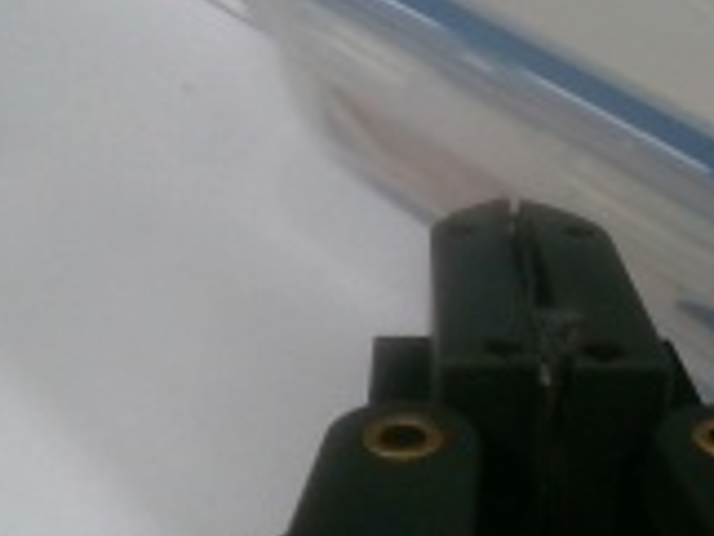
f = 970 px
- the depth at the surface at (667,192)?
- Depth: 8.6 cm.
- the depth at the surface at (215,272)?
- Depth: 17.5 cm.
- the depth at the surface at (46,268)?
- Depth: 18.0 cm.
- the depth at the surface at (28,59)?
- Depth: 21.3 cm.
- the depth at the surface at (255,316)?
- Depth: 16.8 cm.
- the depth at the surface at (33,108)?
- Depth: 20.4 cm.
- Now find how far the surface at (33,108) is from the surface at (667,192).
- Around 15.4 cm, point to point.
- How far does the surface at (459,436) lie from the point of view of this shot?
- Estimated at 7.1 cm.
